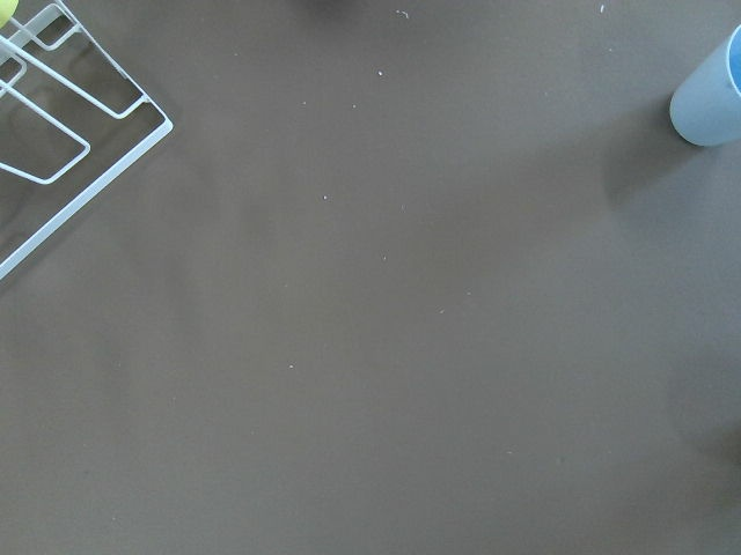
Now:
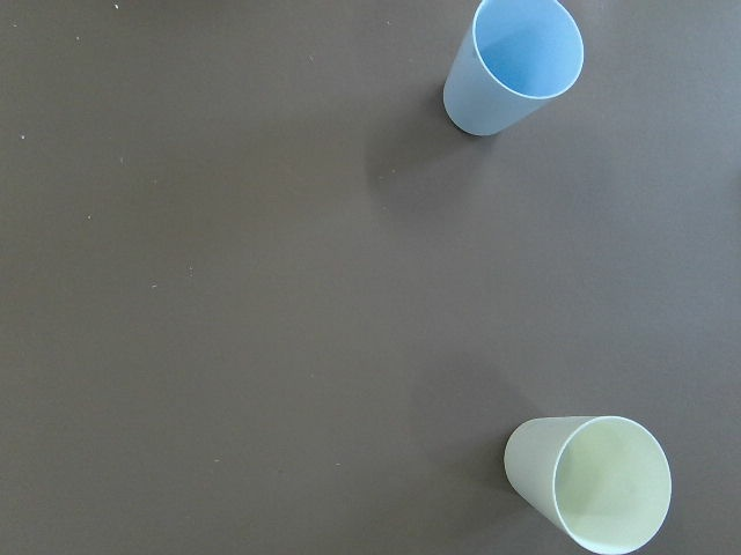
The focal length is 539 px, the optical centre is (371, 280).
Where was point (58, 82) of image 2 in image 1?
[345, 146]
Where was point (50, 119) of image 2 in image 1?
[344, 179]
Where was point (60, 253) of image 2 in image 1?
[368, 290]
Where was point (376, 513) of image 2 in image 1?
[645, 493]
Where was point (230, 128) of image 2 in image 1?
[486, 168]
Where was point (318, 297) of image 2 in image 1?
[577, 309]
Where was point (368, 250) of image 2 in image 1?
[615, 263]
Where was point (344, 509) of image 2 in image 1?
[618, 489]
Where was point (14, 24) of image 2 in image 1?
[304, 101]
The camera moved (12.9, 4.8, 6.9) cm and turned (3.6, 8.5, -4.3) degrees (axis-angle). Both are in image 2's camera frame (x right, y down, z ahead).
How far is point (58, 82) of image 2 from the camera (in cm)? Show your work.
Same point in image 1: (345, 146)
Lens distortion: small
Without the rotation = (345, 146) rotated by (-3.6, -8.5, 4.3) degrees = (274, 175)
Disparity in x = 274 - 58 = 216 px
Pixels from centre = 274 - 371 = -97 px
Depth = (focal length * move right - pixels from centre * move ahead) / disparity = (539 * 12.9 - (-97) * 6.9) / 216 = (6953.1 - (-669.3)) / 216 = 7622.4 / 216 = 35.3 cm
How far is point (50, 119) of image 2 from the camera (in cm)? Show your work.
Same point in image 1: (344, 179)
Lens distortion: small
Without the rotation = (344, 179) rotated by (-3.6, -8.5, 4.3) degrees = (270, 207)
Disparity in x = 270 - 50 = 220 px
Pixels from centre = 270 - 371 = -101 px
Depth = (focal length * move right - pixels from centre * move ahead) / disparity = (539 * 12.9 - (-101) * 6.9) / 220 = (6953.1 - (-696.9)) / 220 = 7650 / 220 = 34.8 cm
